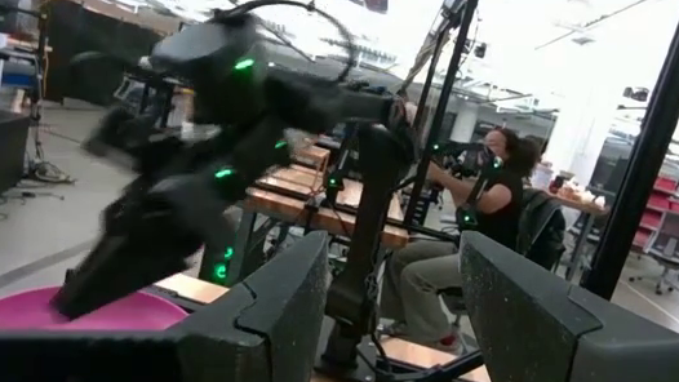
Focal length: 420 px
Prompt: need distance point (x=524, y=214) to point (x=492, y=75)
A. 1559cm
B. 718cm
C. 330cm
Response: C

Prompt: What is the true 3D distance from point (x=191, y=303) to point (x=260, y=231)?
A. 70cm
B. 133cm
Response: B

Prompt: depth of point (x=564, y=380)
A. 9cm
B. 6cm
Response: B

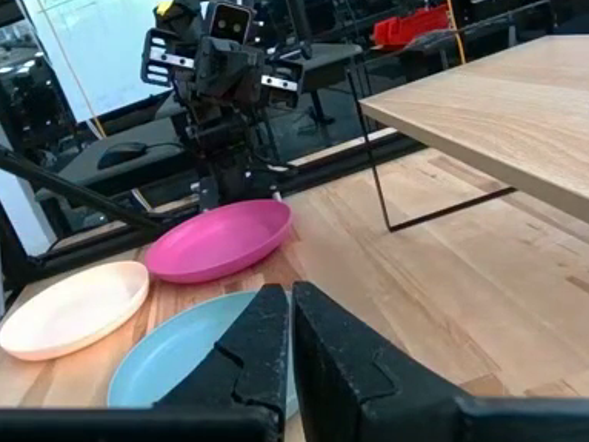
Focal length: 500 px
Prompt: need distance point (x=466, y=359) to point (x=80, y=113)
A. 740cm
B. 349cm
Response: B

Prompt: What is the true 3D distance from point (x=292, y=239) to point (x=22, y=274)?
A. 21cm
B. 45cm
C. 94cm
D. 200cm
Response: B

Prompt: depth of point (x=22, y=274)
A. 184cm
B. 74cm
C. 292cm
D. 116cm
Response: B

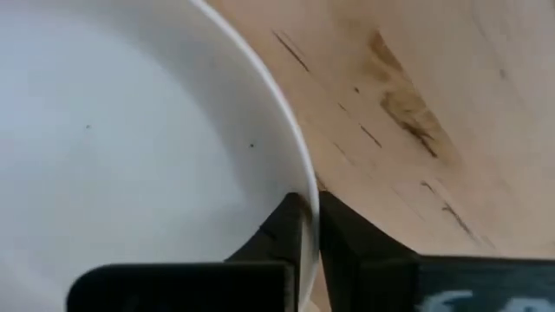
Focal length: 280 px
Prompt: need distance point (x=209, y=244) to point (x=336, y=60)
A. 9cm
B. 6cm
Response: A

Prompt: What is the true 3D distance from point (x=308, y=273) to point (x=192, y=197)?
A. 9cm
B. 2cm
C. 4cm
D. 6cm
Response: D

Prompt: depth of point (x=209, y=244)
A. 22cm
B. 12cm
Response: B

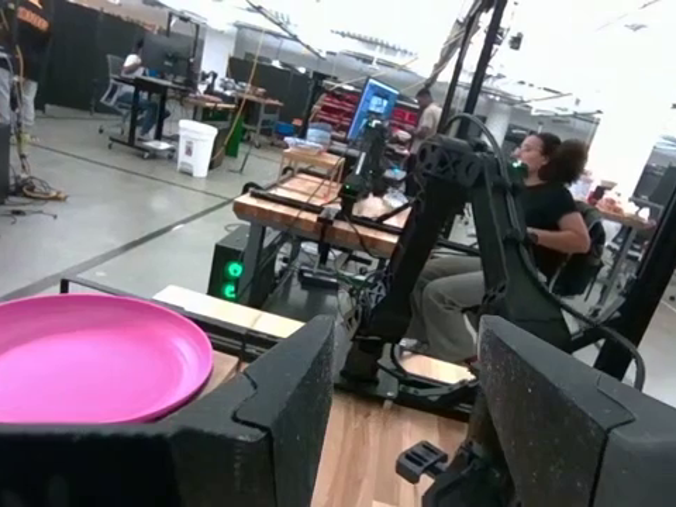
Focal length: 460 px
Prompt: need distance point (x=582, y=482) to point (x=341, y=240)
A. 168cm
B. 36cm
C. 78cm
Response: A

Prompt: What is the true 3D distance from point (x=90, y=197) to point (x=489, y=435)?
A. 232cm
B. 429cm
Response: B

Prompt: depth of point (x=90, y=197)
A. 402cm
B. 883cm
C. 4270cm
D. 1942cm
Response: A

